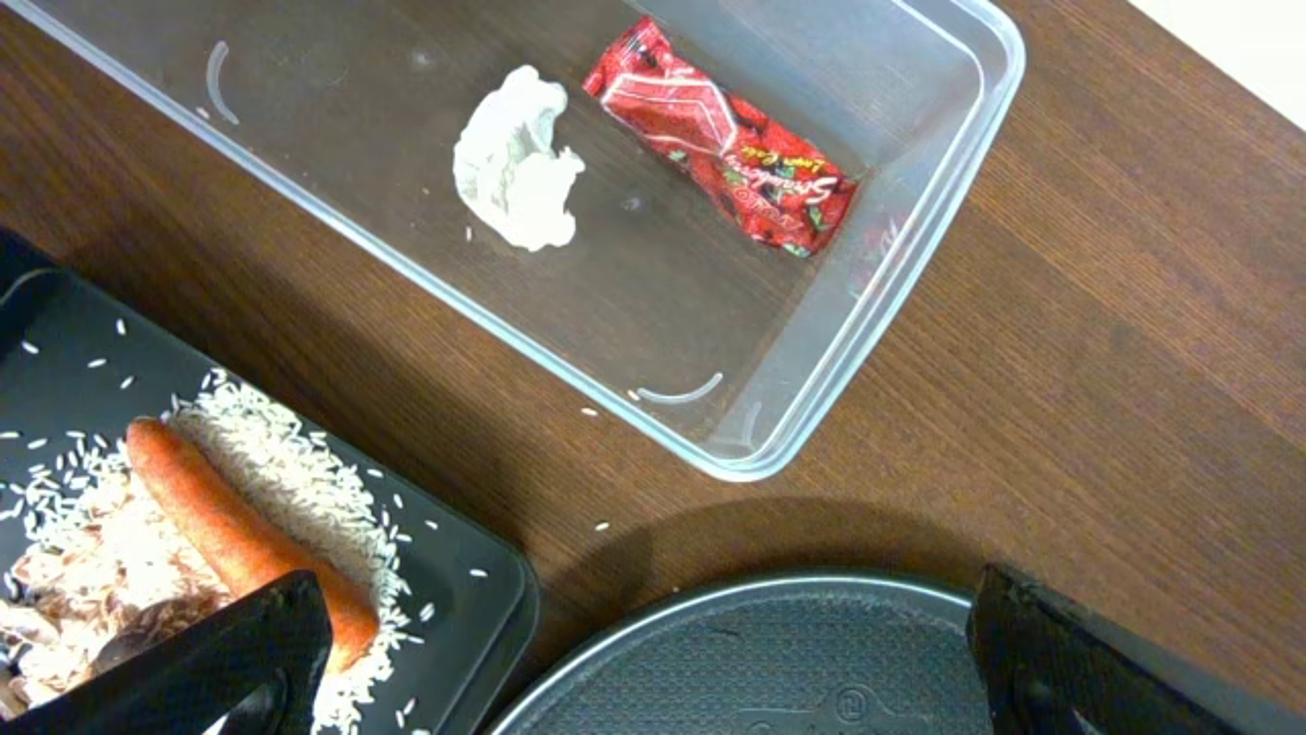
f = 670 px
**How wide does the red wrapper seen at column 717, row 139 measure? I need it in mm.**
45

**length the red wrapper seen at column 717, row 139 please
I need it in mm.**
136

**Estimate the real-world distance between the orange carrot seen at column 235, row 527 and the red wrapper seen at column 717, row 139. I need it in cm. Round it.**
26

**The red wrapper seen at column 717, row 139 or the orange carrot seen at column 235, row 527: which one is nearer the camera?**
orange carrot

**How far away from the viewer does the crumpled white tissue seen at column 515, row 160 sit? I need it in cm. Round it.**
28

